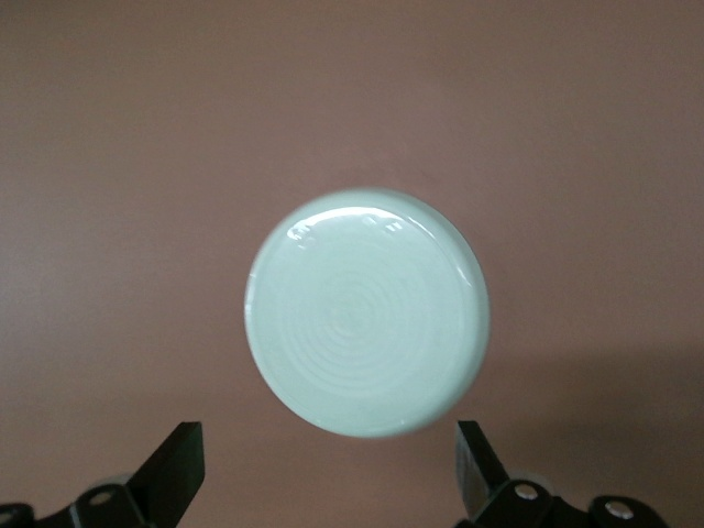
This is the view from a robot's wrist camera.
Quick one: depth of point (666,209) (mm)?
253

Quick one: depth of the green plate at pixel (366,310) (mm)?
295

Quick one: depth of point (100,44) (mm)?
383

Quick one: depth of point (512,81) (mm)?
278

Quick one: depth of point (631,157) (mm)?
258

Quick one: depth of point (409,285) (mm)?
285

